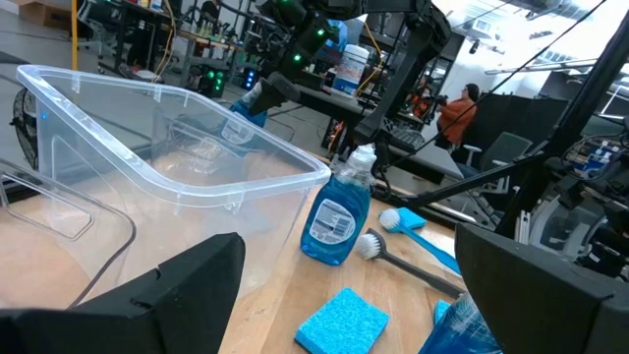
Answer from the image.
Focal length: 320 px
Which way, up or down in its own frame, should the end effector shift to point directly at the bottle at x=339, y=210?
Go down.
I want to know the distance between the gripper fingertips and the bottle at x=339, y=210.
I estimate 29.9 centimetres.
